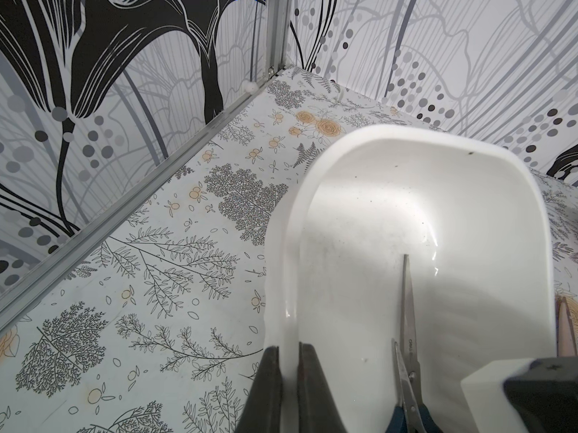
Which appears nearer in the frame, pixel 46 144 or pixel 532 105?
pixel 46 144

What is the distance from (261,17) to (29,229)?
0.424 metres

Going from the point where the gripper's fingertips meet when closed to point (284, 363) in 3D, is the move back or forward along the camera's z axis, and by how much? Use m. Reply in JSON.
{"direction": "back", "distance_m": 0.018}

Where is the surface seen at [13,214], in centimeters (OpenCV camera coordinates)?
(-25.8, -0.2, 22.4)

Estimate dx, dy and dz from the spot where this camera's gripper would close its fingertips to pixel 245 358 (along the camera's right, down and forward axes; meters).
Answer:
(-0.036, 0.062, 0.111)

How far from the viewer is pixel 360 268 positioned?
16.2cm

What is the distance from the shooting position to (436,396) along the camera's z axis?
17.2cm

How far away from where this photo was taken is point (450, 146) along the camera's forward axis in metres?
0.121

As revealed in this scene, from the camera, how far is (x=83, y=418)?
17.3 cm

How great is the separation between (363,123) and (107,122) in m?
0.353

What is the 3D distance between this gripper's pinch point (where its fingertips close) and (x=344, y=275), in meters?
0.074

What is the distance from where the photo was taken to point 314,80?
446 mm

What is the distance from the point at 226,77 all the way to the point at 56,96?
0.247 metres

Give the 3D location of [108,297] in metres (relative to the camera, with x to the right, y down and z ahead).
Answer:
(-0.161, 0.068, 0.215)

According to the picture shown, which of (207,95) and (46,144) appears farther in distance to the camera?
(207,95)

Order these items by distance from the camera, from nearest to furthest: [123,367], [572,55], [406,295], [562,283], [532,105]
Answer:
[406,295] < [123,367] < [562,283] < [572,55] < [532,105]

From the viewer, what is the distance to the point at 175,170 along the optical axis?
0.314m

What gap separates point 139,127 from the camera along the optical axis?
0.988 ft

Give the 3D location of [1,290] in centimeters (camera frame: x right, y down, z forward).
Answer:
(-29.3, 7.0, 24.3)

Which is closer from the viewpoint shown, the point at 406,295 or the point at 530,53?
the point at 406,295

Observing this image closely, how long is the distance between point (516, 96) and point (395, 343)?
42.3cm

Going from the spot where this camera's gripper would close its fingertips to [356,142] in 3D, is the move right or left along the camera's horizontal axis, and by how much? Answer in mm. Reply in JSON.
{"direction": "right", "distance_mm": 28}

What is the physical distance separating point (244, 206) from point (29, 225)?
214 mm

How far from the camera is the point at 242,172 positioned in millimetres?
311

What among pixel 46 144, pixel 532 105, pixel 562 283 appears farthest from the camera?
pixel 532 105

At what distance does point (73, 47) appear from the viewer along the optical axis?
0.678ft

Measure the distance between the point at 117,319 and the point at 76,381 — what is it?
0.148 ft
